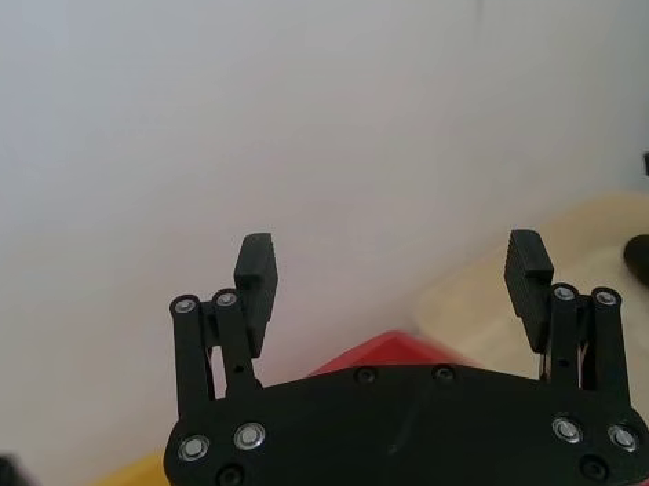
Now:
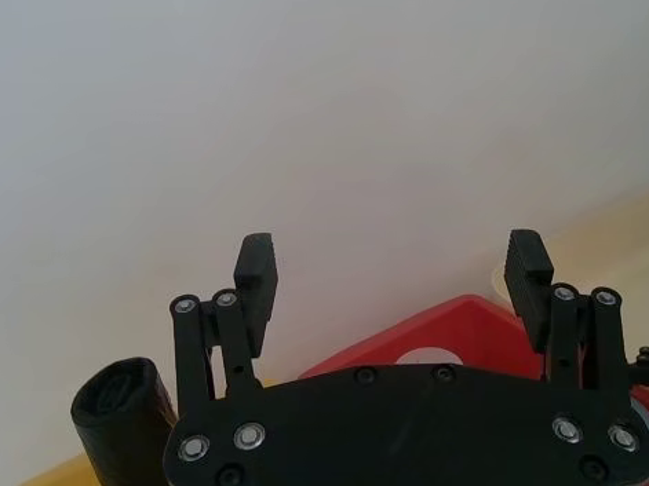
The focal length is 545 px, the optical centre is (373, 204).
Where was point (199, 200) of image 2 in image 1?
[83, 251]
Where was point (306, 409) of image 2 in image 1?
on the gripper
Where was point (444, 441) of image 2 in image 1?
on the gripper
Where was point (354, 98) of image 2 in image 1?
[259, 130]
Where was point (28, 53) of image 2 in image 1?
out of view
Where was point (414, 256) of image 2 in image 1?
[334, 292]
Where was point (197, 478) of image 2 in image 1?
on the gripper
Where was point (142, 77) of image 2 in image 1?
[4, 118]
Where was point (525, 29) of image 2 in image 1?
[438, 51]
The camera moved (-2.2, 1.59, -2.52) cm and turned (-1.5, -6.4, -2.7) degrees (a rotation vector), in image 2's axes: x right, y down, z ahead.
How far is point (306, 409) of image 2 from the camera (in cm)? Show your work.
Same point in image 1: it moves with the camera, so can't triangulate
Estimated depth ≈ 11.4 cm
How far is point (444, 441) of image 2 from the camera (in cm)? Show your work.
Same point in image 1: it moves with the camera, so can't triangulate
Estimated depth ≈ 10.7 cm
